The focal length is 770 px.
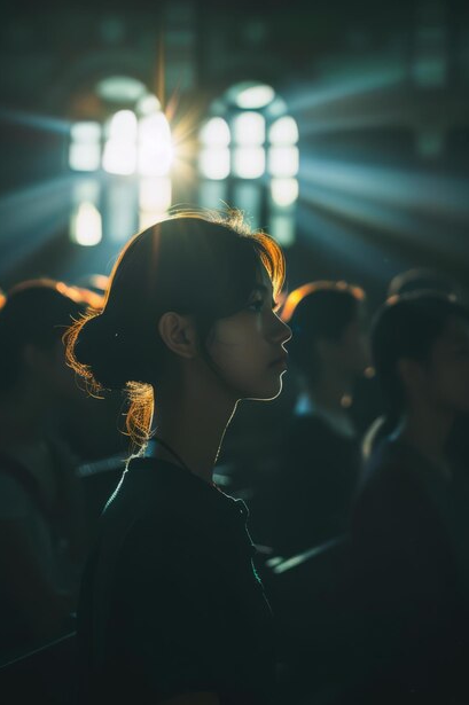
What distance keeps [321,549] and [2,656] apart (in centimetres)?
87

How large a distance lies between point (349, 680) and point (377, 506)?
1.51 ft

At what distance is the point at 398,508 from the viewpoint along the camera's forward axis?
1821 millimetres

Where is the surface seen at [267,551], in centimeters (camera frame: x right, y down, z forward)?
(10, 61, 236)

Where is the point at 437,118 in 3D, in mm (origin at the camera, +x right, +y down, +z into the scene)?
(3279, -3779, 12433)

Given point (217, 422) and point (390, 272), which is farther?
point (390, 272)

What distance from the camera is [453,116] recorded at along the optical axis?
12.4 meters

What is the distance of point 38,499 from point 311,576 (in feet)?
2.52

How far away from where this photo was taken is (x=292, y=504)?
2694mm

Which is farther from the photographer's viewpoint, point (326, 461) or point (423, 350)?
point (326, 461)

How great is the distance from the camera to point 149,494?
923 mm

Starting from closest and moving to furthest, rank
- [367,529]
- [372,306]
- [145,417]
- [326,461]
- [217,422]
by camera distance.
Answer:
[217,422], [145,417], [367,529], [326,461], [372,306]

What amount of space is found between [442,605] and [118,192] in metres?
12.8

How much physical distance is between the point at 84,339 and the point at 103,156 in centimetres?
1335

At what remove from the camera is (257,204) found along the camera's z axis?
13.6 metres

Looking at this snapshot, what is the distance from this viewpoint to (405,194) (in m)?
12.8

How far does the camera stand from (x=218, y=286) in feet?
3.36

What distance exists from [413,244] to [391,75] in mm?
2804

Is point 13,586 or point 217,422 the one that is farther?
point 13,586

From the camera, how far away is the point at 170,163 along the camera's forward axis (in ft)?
45.1

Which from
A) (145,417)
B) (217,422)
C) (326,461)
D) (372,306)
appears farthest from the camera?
(372,306)

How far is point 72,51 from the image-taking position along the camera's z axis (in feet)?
43.6

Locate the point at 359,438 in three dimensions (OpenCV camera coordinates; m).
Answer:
(0.53, 0.36, 3.26)
